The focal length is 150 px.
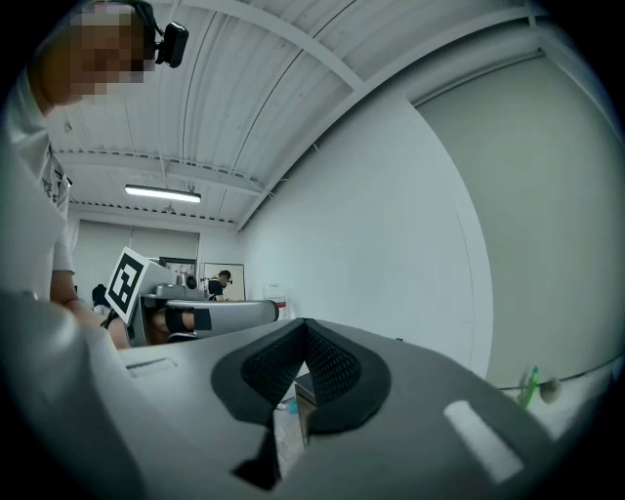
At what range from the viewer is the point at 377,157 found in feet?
3.105

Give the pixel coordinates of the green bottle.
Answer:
[530,387]

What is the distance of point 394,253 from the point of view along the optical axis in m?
0.836

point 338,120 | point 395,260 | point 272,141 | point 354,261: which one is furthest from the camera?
point 272,141

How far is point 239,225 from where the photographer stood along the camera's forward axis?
11.609ft

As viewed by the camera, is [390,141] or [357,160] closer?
[390,141]

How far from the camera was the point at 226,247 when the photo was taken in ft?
11.688

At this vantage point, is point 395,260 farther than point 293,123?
No

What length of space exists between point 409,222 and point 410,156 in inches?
17.11

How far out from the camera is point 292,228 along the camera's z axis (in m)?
1.809

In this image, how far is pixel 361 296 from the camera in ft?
3.229

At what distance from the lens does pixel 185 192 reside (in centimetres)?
173.6

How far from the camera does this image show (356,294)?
3.340 ft

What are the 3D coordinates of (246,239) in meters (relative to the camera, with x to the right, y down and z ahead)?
(-1.644, -0.189, 3.498)

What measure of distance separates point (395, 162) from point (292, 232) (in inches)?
51.89

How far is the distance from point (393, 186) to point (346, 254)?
0.596m

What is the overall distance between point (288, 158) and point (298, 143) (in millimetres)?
224

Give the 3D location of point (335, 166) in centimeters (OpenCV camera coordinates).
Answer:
(21.9, -77.0, 129.3)
